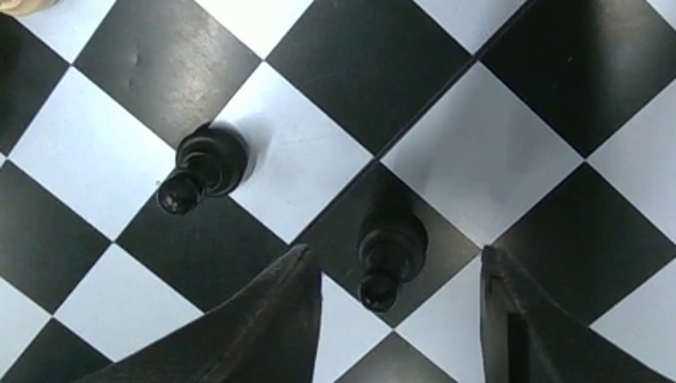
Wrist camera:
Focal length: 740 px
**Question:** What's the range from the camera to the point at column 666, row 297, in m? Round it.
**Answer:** 0.16 m

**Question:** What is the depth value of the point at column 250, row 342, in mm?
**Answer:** 95 mm

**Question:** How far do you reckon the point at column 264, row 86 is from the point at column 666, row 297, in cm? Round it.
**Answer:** 10 cm

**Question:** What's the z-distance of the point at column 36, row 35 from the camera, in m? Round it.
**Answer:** 0.17 m

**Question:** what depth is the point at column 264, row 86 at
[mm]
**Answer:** 163 mm

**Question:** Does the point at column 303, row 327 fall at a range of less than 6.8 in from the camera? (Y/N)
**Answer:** Y

